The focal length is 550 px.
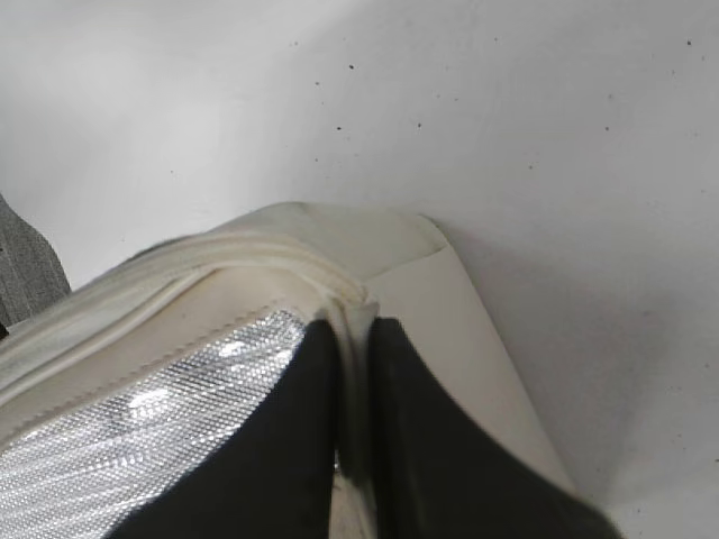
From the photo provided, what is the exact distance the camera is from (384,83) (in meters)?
0.243

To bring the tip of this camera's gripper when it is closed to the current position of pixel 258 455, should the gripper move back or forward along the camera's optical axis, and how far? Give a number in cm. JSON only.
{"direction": "back", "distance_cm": 5.0}

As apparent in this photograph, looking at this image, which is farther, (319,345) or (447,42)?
(447,42)

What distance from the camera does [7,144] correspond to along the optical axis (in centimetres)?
33.5

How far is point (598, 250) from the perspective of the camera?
21.5 centimetres

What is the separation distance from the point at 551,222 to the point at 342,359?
14.4cm

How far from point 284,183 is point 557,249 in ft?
0.420

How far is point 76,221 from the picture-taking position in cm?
31.8

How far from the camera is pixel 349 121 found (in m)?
0.251

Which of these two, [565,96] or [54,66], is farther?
[54,66]

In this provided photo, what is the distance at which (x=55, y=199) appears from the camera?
12.73 inches

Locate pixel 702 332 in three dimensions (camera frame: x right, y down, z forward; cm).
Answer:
(12.4, 3.1, 20.3)

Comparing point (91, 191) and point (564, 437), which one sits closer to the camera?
point (564, 437)

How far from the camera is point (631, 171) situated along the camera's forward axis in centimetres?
20.8

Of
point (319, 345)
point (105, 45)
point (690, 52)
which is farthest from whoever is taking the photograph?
point (105, 45)

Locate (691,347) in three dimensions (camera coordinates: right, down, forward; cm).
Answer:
(12.1, 3.6, 20.5)

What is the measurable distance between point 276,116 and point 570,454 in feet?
0.646

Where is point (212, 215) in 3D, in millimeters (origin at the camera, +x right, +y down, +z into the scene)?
(-76, -17, 283)

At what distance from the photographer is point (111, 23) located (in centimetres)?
29.8

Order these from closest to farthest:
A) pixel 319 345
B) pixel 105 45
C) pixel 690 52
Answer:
pixel 319 345 < pixel 690 52 < pixel 105 45

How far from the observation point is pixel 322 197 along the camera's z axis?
259 mm

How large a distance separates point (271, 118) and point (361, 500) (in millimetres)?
201

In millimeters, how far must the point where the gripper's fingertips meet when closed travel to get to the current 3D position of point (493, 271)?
124

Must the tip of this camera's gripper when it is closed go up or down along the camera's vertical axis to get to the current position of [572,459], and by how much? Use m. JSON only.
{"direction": "down", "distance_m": 0.060}

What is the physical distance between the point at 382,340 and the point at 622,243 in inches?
5.70

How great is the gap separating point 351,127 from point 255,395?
0.143 m

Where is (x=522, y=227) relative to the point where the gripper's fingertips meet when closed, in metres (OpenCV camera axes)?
(0.067, -0.034, 0.104)
